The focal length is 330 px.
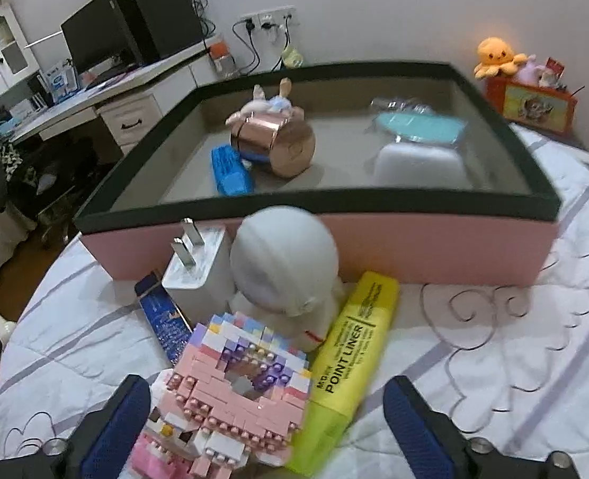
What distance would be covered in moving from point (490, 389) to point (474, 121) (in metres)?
0.20

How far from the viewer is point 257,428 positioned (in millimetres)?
89

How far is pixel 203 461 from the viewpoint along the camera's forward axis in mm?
79

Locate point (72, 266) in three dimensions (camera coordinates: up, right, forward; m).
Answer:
(-0.016, -0.189, 0.233)

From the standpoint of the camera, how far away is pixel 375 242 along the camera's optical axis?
0.15 m

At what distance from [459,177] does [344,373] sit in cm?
10.8

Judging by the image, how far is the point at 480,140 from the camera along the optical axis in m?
0.22

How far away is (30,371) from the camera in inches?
6.30

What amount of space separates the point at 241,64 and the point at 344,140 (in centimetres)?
128.7

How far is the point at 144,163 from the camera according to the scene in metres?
0.25

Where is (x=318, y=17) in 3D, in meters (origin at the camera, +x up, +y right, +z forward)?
(0.891, 0.116, 1.083)

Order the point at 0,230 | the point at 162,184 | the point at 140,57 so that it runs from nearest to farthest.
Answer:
the point at 162,184
the point at 140,57
the point at 0,230

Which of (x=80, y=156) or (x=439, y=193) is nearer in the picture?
(x=439, y=193)

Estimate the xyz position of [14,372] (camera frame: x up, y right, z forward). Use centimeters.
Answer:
(-9.0, -20.9, 16.1)

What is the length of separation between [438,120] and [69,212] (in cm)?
203.4

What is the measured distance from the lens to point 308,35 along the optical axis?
3.782 feet

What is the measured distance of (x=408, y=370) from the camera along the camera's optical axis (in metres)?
0.13

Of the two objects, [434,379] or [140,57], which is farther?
[140,57]

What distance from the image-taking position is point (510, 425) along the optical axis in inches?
3.95

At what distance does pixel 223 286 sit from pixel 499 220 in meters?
0.13

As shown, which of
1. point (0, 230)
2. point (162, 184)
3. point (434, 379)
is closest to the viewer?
point (434, 379)

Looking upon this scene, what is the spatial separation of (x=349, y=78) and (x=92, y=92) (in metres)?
1.28

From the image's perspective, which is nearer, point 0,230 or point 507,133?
point 507,133
